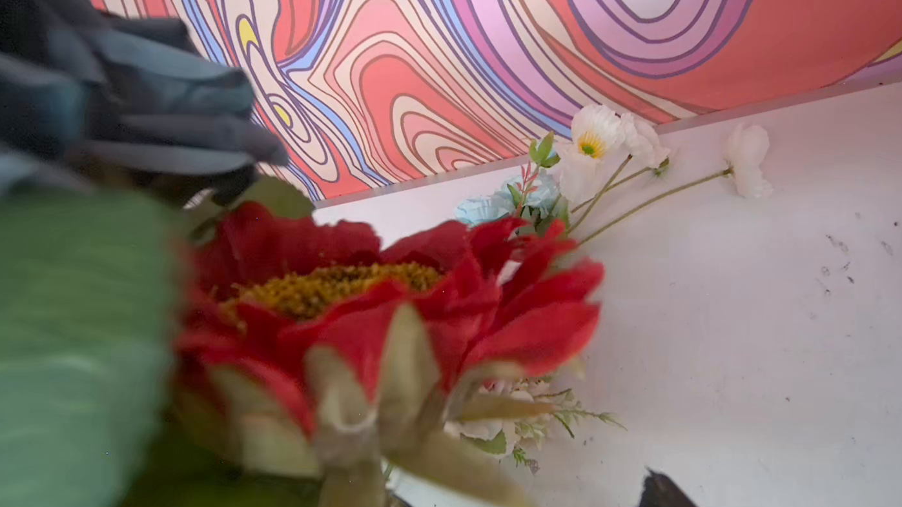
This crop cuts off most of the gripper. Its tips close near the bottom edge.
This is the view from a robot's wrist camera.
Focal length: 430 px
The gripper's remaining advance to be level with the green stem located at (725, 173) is 295 millimeters.
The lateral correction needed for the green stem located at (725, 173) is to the right.
